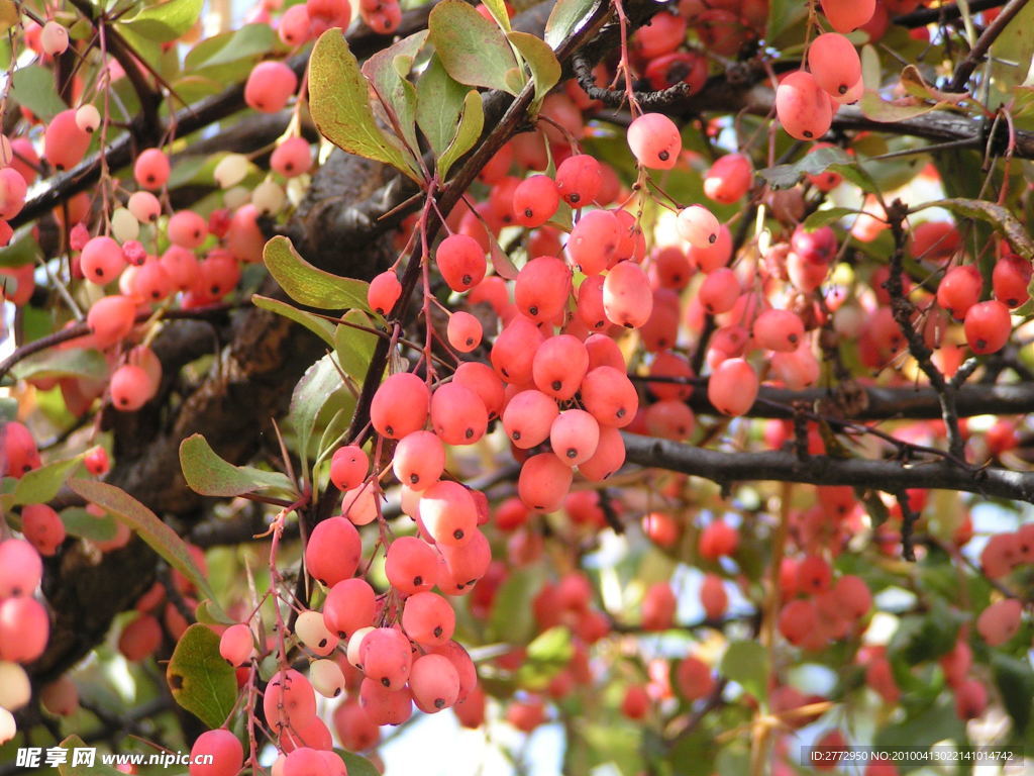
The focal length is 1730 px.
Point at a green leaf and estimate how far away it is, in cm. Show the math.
Location: (144, 528)
Edge pixels: (71, 479), (223, 661)
Size in the image = √((223 − 71)² + (661 − 479)²) = 237 px
Physical size ≈ 2.6 cm
Depth = focal length × physical size / size in the image = 1730 × 2.6 / 237 = 19.0 cm
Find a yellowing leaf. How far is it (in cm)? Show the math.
Location: (346, 104)
Edge pixels: (315, 44), (419, 181)
Size in the image = √((419 − 315)² + (181 − 44)²) = 172 px
Physical size ≈ 1.8 cm
Depth = focal length × physical size / size in the image = 1730 × 1.8 / 172 = 18.1 cm
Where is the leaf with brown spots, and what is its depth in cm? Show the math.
Location: (202, 677)
Edge pixels: (188, 628), (216, 726)
Size in the image = √((216 − 188)² + (726 − 628)²) = 102 px
Physical size ≈ 1.2 cm
Depth = focal length × physical size / size in the image = 1730 × 1.2 / 102 = 20.4 cm
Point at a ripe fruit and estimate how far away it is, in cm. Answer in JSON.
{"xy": [803, 106], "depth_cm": 19.1}
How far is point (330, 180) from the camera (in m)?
0.24
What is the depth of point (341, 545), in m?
0.18
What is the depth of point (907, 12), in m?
0.26
